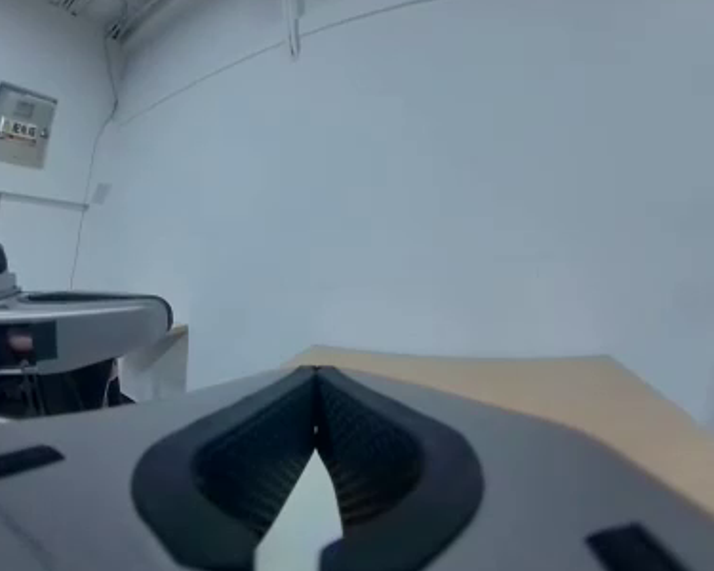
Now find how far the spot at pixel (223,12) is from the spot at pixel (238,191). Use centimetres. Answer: 123.4 cm.
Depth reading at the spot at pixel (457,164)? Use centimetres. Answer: 92.1 cm.
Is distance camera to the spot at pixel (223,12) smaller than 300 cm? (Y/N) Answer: Y.
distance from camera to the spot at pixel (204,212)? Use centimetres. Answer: 127.6 cm.
